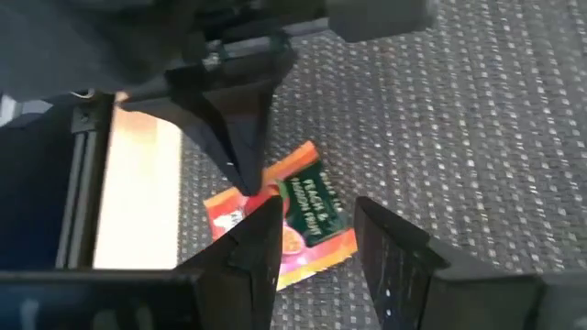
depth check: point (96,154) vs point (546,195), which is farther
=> point (96,154)
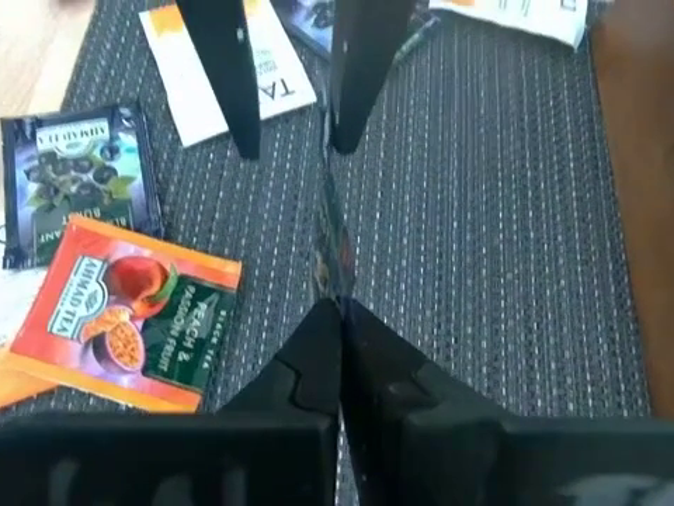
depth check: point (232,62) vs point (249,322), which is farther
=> point (249,322)
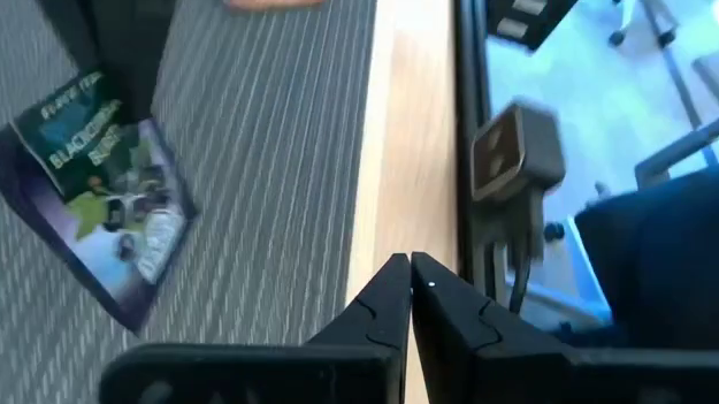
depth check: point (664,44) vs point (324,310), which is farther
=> point (664,44)
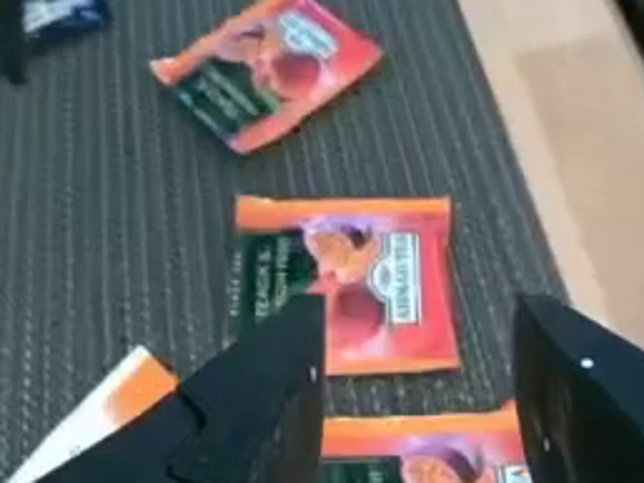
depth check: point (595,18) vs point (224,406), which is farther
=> point (595,18)
